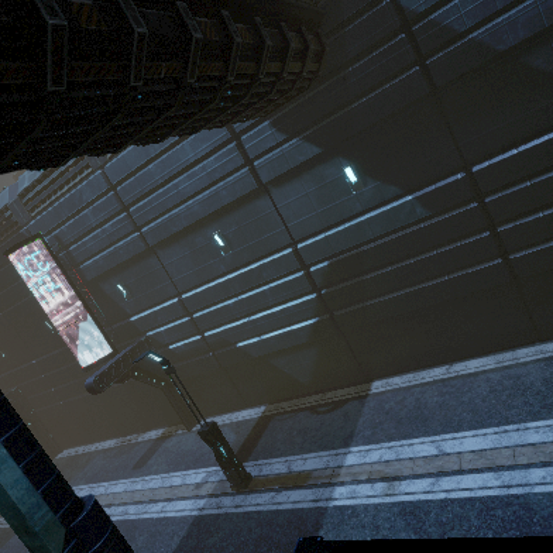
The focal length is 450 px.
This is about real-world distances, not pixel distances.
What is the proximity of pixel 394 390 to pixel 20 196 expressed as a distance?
60.7ft

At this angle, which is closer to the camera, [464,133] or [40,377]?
[464,133]

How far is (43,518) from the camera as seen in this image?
11.1 ft

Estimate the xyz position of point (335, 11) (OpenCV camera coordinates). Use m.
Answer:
(1.61, -7.29, 12.59)

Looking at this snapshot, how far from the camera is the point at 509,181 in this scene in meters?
12.6

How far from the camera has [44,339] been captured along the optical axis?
956 inches

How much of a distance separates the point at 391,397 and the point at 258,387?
20.6 feet

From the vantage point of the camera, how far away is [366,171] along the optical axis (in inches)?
558

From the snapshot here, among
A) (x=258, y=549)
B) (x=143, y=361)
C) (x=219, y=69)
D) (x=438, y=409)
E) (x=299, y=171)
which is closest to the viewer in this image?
(x=219, y=69)

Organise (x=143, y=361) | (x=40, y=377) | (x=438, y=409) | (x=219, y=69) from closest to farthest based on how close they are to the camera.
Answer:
(x=219, y=69) → (x=438, y=409) → (x=143, y=361) → (x=40, y=377)

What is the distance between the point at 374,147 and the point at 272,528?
11.4 m

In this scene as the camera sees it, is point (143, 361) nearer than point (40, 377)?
Yes

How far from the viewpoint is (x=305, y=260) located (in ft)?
52.4

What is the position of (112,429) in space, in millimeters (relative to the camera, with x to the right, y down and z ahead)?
(-9267, 8631, 25196)

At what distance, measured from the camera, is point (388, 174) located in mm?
13938

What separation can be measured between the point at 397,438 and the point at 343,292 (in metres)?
5.08

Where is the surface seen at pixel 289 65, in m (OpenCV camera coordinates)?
(0.30, -4.84, 10.45)

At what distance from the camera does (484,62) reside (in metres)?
11.8

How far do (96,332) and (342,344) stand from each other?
1285 centimetres

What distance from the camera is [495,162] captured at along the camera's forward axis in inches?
493

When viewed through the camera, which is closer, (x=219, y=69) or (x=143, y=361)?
(x=219, y=69)

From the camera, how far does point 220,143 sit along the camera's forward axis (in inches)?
609

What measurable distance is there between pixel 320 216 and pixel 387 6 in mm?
6227
